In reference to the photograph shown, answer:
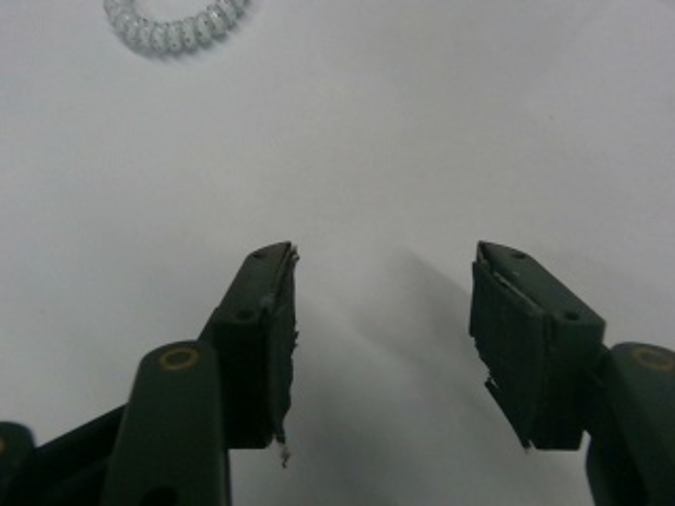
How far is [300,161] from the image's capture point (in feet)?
0.476

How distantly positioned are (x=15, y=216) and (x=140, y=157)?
46mm

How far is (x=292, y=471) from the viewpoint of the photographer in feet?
0.417

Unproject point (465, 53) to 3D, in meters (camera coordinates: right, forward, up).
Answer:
(0.041, 0.145, 0.064)

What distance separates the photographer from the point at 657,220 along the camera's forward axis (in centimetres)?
12.7

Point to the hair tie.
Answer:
(174,24)

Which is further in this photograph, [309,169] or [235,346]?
[309,169]

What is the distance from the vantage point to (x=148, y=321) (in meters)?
0.141

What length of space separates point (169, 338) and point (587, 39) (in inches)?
6.25

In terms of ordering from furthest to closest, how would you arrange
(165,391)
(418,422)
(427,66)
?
(427,66)
(418,422)
(165,391)

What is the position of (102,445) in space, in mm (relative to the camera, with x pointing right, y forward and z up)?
(-33, 64, -27)

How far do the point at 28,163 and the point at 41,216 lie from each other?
0.067 feet

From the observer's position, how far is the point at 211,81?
0.155 metres

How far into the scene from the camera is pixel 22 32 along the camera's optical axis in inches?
6.70

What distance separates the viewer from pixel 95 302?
0.472ft

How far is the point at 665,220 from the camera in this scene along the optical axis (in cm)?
12.7

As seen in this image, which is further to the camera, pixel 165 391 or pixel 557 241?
pixel 557 241

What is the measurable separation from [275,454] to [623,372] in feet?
0.314
